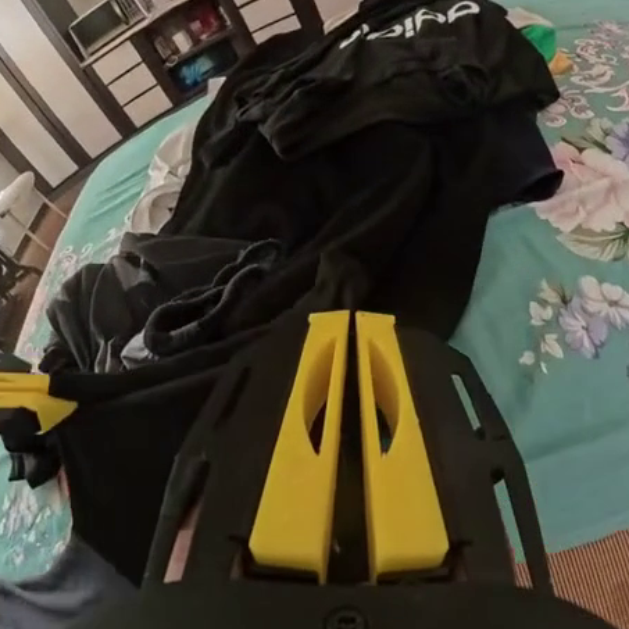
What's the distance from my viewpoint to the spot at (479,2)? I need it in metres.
0.58 m
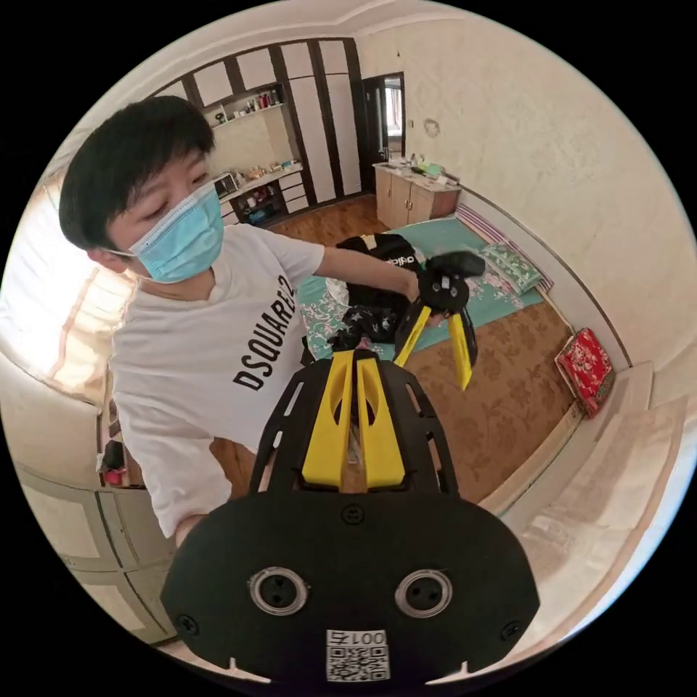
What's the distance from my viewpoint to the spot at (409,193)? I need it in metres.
2.41 m
